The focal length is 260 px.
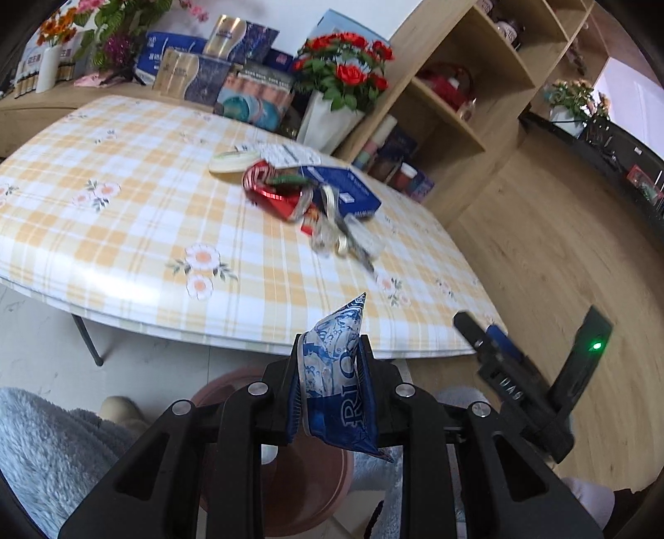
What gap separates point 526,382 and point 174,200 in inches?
15.99

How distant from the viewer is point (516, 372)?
14.1 cm

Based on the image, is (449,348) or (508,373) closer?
(508,373)

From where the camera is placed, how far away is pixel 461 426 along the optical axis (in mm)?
61

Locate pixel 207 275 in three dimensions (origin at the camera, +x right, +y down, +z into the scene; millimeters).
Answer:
(-122, -1, 234)

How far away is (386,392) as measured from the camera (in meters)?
0.078

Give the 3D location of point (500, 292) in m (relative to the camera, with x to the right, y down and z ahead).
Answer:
(0.581, 0.056, 0.733)

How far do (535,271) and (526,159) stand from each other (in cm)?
43.8

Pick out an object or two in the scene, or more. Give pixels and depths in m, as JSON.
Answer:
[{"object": "crumpled blue snack bag", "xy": [338, 398], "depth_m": 0.092}, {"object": "round lid", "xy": [233, 160], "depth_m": 0.329}, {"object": "paper slip", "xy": [286, 154], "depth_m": 0.481}, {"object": "brown bin", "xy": [220, 386], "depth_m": 0.307}]

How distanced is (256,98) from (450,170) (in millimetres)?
761

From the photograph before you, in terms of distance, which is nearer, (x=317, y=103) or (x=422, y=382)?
(x=317, y=103)

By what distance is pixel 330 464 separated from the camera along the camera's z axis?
1.114ft

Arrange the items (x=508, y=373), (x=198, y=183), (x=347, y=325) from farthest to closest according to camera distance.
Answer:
(x=198, y=183)
(x=508, y=373)
(x=347, y=325)

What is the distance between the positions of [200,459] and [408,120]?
121.9 cm

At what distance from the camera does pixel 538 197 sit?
640 millimetres

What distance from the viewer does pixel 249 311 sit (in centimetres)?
23.9

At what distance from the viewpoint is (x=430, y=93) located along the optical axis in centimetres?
56.6

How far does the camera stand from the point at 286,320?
0.257 m
